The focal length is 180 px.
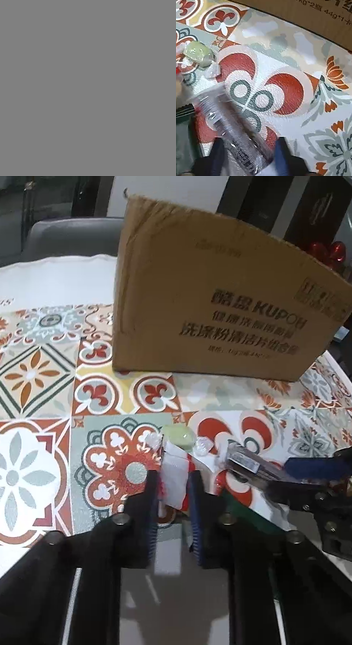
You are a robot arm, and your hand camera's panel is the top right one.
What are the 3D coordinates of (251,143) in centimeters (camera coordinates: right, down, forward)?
(-0.9, 4.0, 13.0)

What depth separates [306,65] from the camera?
15.8 centimetres

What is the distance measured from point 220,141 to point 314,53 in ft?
0.362

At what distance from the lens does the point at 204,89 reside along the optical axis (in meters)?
0.146

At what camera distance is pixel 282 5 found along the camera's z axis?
156mm

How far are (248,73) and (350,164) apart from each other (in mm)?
115

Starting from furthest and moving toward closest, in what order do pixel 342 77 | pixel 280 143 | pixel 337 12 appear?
pixel 342 77
pixel 337 12
pixel 280 143

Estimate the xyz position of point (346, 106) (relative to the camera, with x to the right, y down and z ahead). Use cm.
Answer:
(7.1, 1.6, 14.6)

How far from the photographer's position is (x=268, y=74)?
15.3cm

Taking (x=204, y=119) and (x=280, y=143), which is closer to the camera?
(x=280, y=143)

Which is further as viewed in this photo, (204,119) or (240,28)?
(240,28)

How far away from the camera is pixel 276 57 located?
160 mm

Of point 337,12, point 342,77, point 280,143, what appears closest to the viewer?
point 280,143

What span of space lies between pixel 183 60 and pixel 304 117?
11.7cm

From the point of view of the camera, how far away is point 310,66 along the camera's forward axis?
15.8 cm

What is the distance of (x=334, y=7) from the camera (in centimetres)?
12.7

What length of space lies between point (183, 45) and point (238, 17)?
61 mm

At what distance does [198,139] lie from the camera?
0.130m

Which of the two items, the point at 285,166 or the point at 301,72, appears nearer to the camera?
the point at 285,166

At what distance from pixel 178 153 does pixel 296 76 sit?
0.112 m

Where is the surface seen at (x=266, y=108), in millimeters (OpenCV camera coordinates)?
(2, 16, 143)

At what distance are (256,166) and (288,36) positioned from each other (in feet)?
0.386

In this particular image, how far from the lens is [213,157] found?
9.4cm
